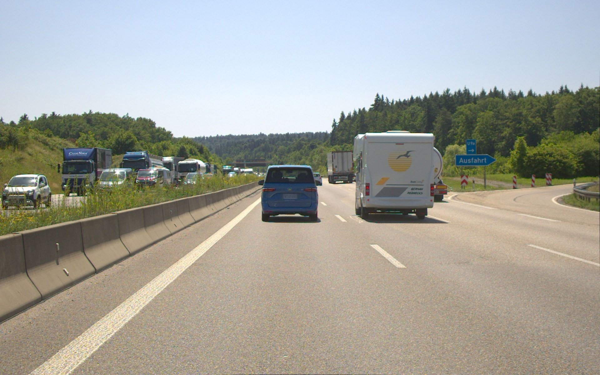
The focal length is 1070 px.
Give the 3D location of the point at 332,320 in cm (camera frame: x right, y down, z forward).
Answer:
(37, 143, 1126)

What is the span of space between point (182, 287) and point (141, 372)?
617 centimetres

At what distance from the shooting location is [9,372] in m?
8.20

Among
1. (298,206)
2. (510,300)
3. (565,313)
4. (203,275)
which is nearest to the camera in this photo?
(565,313)

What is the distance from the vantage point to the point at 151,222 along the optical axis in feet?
74.9

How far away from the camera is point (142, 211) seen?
2168 cm

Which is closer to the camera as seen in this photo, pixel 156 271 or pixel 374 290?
pixel 374 290

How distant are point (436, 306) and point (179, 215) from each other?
16.5 meters

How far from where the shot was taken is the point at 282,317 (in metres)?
11.4

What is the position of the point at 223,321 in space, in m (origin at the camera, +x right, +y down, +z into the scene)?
(-0.78, 1.43, 11.16)

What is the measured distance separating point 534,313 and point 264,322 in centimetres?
317

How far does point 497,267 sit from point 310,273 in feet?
11.6

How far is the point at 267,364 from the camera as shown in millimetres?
8711

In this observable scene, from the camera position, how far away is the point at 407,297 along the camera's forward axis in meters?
13.3

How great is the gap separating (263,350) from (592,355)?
2.84 meters

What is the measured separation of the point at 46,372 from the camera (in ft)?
27.1

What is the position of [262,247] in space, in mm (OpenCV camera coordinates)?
(-746, 1311, 22275)

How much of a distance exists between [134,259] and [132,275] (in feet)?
10.0

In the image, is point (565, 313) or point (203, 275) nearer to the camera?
point (565, 313)

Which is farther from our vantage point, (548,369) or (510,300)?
(510,300)

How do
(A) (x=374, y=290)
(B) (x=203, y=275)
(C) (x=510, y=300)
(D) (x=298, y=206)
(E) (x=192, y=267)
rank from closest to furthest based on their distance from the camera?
(C) (x=510, y=300), (A) (x=374, y=290), (B) (x=203, y=275), (E) (x=192, y=267), (D) (x=298, y=206)

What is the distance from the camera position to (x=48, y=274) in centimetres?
1322

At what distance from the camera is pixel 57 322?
11.0 metres
